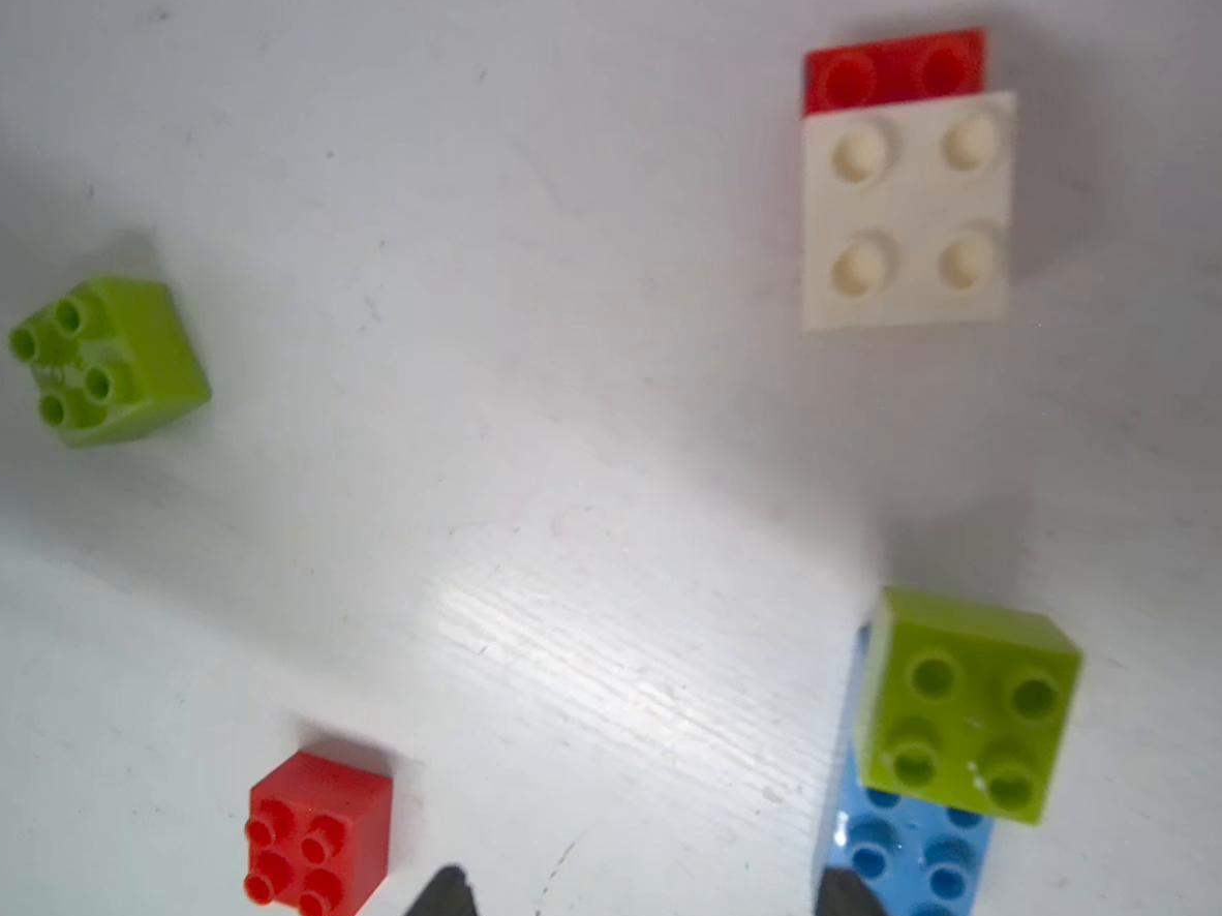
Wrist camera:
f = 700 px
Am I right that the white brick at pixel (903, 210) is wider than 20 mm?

Yes

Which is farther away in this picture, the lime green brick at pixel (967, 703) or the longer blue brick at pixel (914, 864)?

The longer blue brick

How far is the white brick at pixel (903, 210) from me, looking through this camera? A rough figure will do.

Approximately 109 mm

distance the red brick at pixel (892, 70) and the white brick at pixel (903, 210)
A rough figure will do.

Approximately 30 mm

